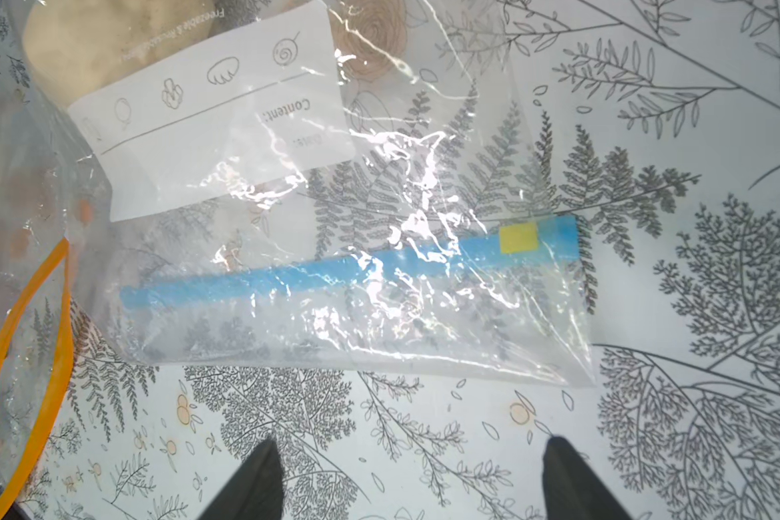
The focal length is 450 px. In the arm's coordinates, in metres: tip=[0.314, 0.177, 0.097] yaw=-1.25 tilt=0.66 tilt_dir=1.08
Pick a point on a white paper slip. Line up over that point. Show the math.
White paper slip: pixel (223, 119)
Spot straight below the gripper: (515, 349)
Gap right in the picture ≈ -0.135 m
Gap up in the picture ≈ 0.089 m
Picture right, in the arm's axes = (cos(yaw), sin(yaw)) = (cos(-1.25), sin(-1.25)) = (0.315, -0.949)
Picture up, in the arm's axes = (-sin(yaw), cos(yaw)) = (0.949, 0.315)
Move = gap right · picture right + gap up · picture up = -0.135 · (0.315, -0.949) + 0.089 · (0.949, 0.315) = (0.042, 0.156) m
Goal = tip + move = (0.314, 0.177) + (0.042, 0.156) = (0.356, 0.333) m
Length of the move = √(0.042² + 0.156²) = 0.162 m
Already lined up (within 0.02 m)? 0.162 ≥ 0.02, so no
